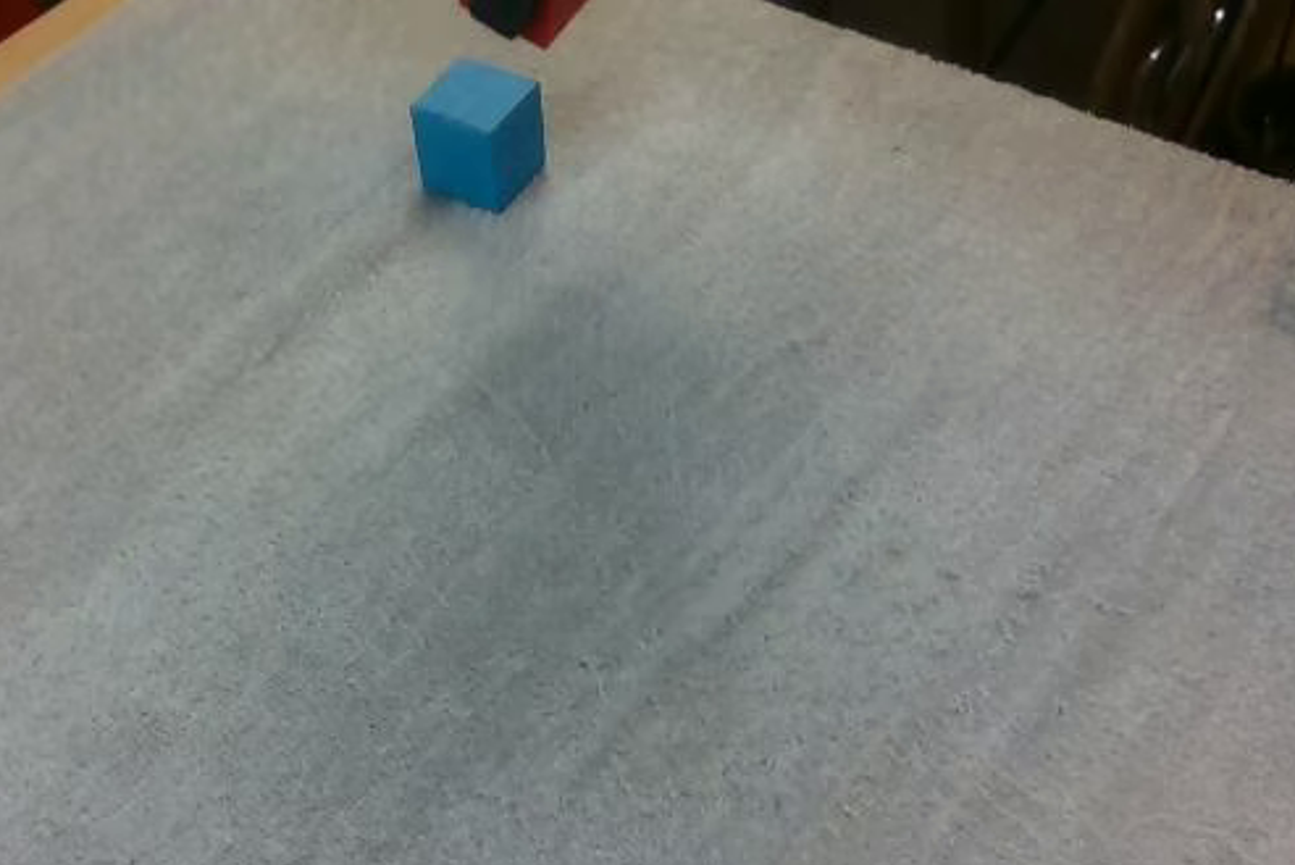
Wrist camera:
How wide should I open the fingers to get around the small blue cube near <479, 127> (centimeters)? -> About 5.9 centimeters
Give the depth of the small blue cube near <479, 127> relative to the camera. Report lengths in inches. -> About 25.9 inches
